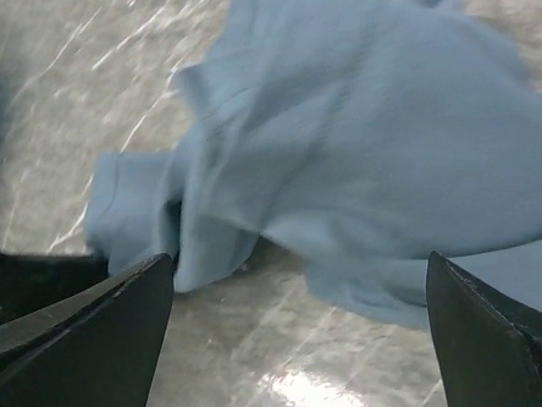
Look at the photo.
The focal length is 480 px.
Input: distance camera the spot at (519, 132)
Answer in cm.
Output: 13.6 cm
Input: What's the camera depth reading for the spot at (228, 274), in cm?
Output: 30.8 cm
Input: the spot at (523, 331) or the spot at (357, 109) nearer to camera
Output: the spot at (523, 331)
